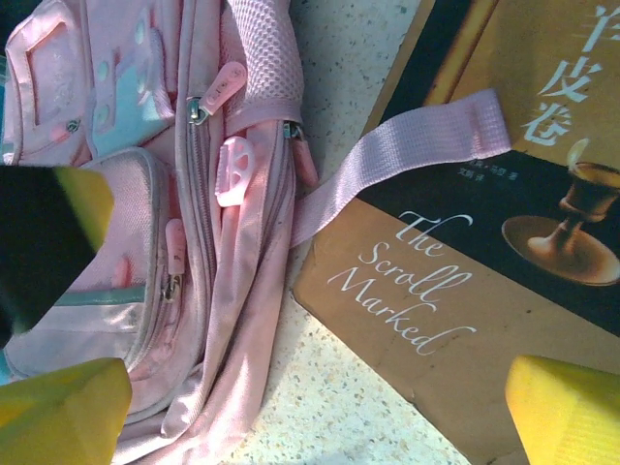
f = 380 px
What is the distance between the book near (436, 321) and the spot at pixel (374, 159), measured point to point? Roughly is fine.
7 cm

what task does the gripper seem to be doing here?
It looks like the gripper is moving in to handle the bag or the item next to it, but it isn't holding either yet.

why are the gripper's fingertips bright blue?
they're yellow, not blue

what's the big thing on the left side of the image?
a pink backpack

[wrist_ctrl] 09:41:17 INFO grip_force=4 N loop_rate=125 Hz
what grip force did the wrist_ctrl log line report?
The log line reported a grip force of 4 N.

